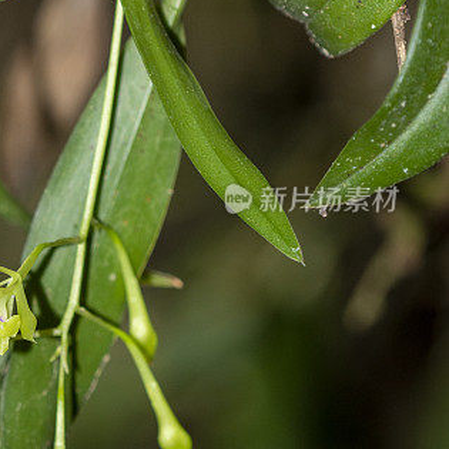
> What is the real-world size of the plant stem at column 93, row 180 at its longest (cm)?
4.9
